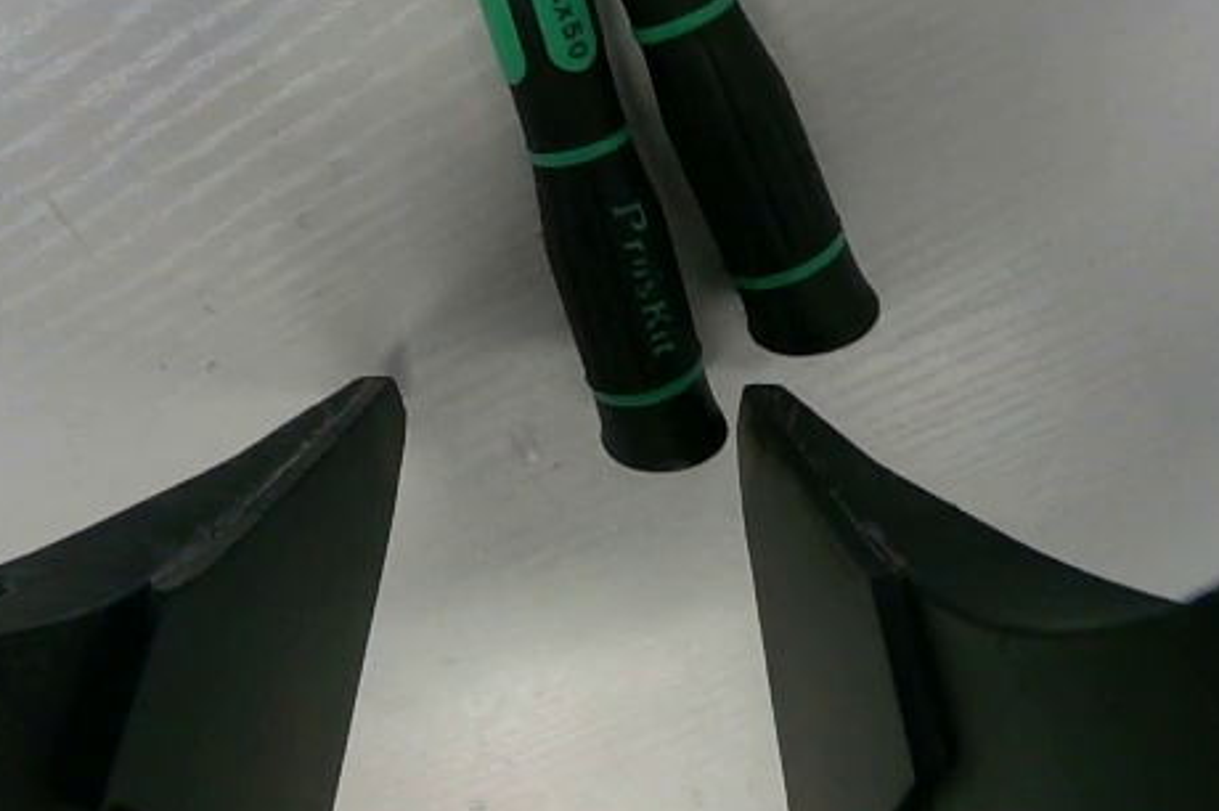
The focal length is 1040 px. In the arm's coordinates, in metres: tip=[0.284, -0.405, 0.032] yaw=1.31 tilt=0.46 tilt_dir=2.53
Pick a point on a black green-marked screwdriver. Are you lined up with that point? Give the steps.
Black green-marked screwdriver: pixel (602, 221)
Spot straight below the gripper: (564, 384)
Error right in the picture: about 0.003 m
Error up in the picture: about 0.031 m
Picture right, in the arm's axes = (cos(yaw), sin(yaw)) = (cos(1.31), sin(1.31)) = (0.258, 0.966)
Picture up, in the arm's axes = (-sin(yaw), cos(yaw)) = (-0.966, 0.258)
Move = error right * picture right + error up * picture up = 0.003 * (0.258, 0.966) + 0.031 * (-0.966, 0.258) = (-0.029, 0.011) m
Goal = tip + move = (0.284, -0.405) + (-0.029, 0.011) = (0.255, -0.394) m
Distance to move = sqrt((-0.029)^2 + 0.011^2) = 0.031 m
Lined up (within 0.02 m)? 0.031 >= 0.02, so no
